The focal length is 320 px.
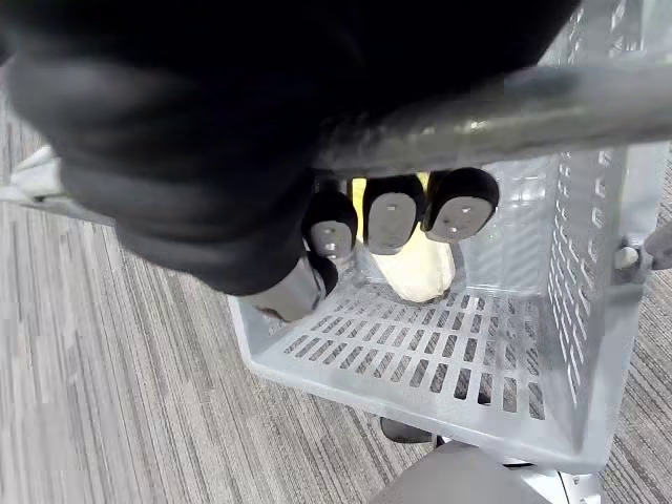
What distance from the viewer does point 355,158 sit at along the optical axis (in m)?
0.067

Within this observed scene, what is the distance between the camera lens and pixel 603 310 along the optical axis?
0.149 metres

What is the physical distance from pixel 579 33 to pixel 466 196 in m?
0.150

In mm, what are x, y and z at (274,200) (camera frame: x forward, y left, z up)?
(63, 11, 13)

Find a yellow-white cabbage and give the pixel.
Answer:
(415, 273)

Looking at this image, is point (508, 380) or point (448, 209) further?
point (508, 380)

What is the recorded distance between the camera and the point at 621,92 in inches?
1.94

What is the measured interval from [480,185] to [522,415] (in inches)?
6.81

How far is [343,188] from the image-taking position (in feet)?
0.325

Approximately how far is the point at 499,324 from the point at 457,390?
0.316ft

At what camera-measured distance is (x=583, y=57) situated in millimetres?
154

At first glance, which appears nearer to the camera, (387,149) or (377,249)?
(387,149)

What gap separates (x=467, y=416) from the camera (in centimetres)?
20.2

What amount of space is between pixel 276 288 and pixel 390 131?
0.167 feet

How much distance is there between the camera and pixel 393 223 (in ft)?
0.336

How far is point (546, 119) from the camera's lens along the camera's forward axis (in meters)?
0.055

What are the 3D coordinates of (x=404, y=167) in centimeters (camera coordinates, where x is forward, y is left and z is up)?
(6.7, -1.6, 2.0)

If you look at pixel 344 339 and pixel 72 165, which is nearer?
pixel 72 165
